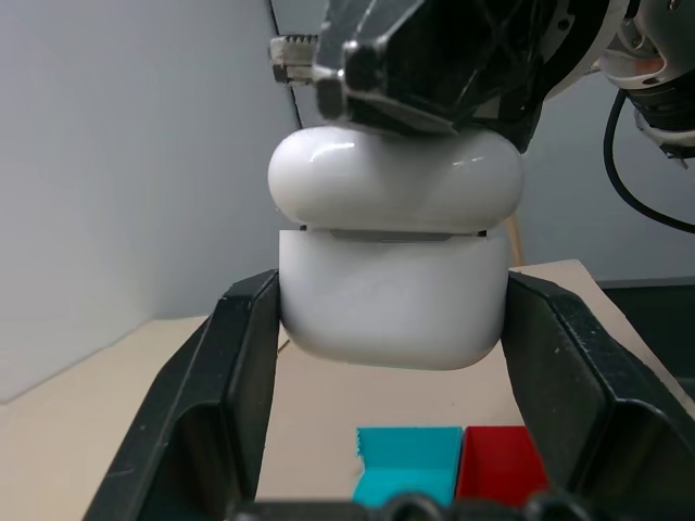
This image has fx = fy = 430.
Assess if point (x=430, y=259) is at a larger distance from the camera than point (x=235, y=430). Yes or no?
yes
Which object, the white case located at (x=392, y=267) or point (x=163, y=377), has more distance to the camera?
the white case located at (x=392, y=267)
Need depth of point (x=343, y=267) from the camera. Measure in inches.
approx. 3.4in
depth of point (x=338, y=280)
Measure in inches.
approx. 3.4in
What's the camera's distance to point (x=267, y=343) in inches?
approx. 3.3in
